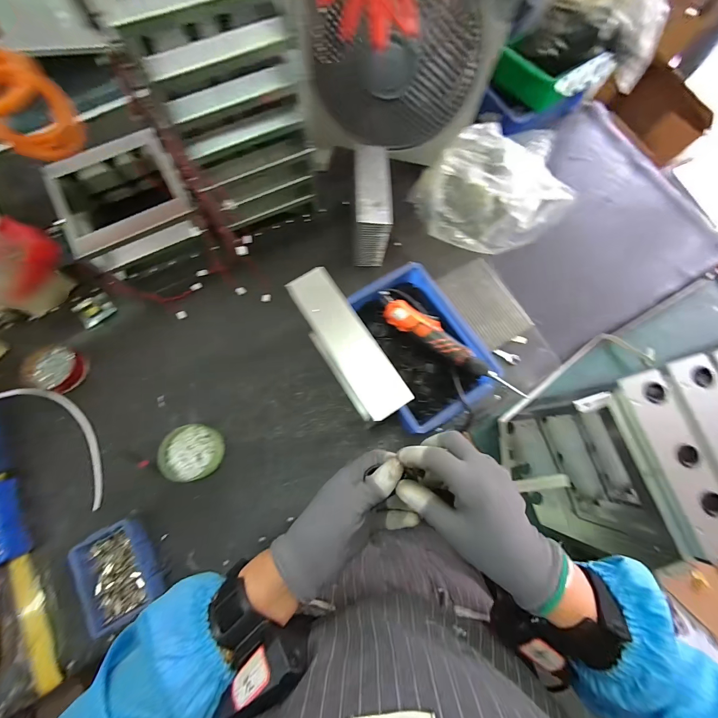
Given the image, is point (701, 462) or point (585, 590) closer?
point (585, 590)

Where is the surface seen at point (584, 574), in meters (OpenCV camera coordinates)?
(0.198, 0.189, 0.273)

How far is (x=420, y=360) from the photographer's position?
65.5 centimetres

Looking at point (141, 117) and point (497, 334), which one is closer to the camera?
point (141, 117)

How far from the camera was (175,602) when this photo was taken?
26.4cm

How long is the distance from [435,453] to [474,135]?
26.75 inches

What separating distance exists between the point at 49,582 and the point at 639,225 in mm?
1560

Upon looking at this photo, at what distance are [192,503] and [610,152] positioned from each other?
1355 millimetres

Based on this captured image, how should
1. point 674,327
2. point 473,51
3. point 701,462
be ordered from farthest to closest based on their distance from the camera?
point 674,327 → point 473,51 → point 701,462

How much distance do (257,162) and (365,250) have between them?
0.862 feet

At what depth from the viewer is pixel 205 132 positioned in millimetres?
501

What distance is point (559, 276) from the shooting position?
0.800 meters

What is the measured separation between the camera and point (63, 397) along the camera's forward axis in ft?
2.057

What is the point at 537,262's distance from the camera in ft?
2.676

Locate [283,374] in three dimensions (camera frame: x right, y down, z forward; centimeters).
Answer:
(-15.9, 3.4, 65.6)

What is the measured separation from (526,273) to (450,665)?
85.1cm

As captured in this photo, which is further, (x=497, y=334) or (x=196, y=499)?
(x=497, y=334)

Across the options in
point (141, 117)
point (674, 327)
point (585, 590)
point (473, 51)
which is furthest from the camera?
point (674, 327)

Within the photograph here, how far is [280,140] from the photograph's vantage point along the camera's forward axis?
1.951 feet

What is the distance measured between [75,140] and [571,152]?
112.0cm

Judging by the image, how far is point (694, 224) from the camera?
2.603 feet

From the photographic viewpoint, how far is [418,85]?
0.606 m

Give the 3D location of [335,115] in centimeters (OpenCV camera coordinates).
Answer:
(-5.1, -54.5, 69.6)
